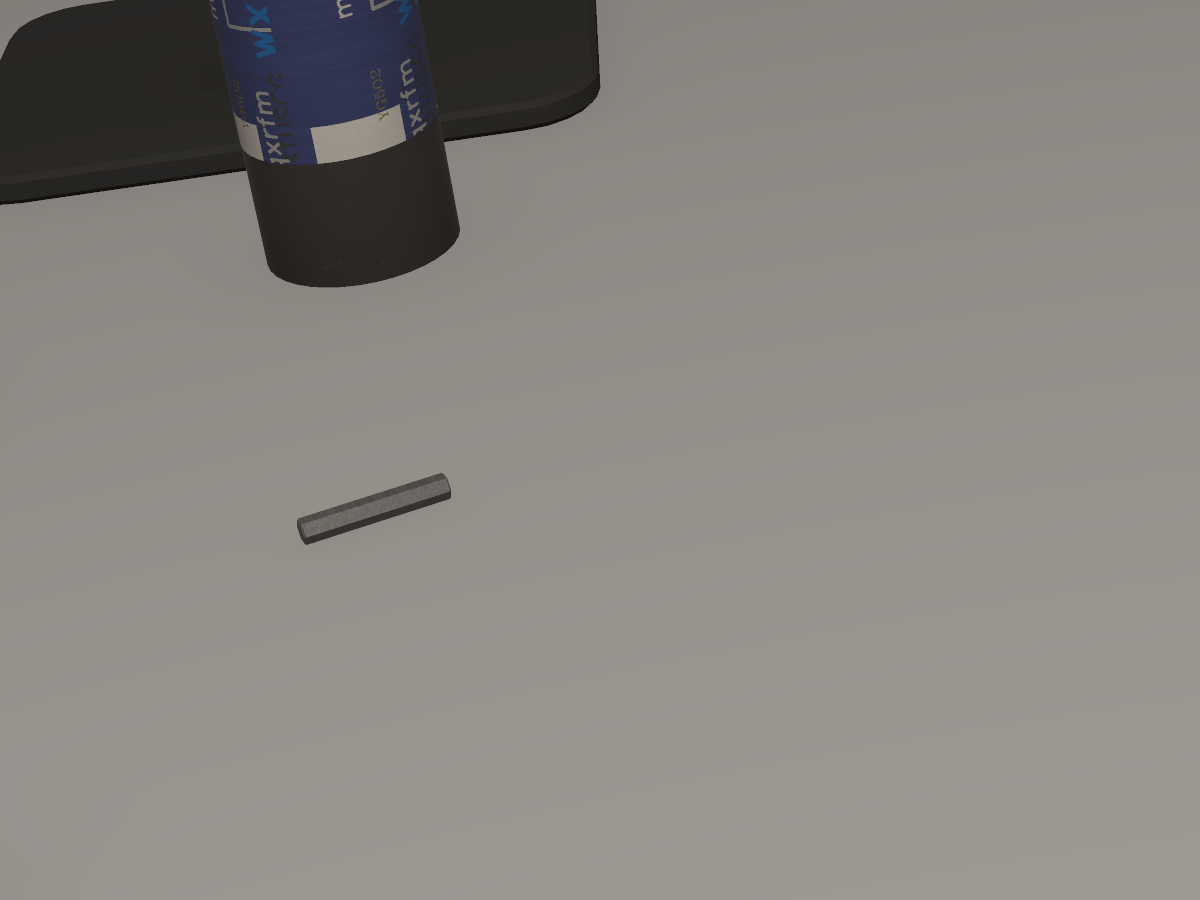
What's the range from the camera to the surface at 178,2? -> 108.8 cm.
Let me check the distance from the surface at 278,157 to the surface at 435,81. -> 13.8 cm.
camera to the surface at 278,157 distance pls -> 84.8 cm.
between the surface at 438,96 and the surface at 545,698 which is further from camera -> The surface at 438,96.
